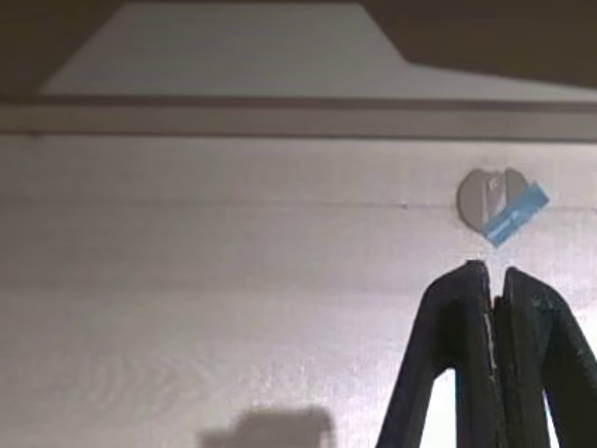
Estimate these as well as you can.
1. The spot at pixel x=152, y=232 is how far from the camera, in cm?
74.3 cm
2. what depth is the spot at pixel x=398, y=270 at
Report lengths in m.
0.706 m
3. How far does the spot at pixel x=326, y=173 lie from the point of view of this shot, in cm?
73.8 cm
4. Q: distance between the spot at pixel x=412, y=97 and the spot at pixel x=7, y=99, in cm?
29.5 cm
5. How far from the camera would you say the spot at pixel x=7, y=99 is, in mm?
712 mm
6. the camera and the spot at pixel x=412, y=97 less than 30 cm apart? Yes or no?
no
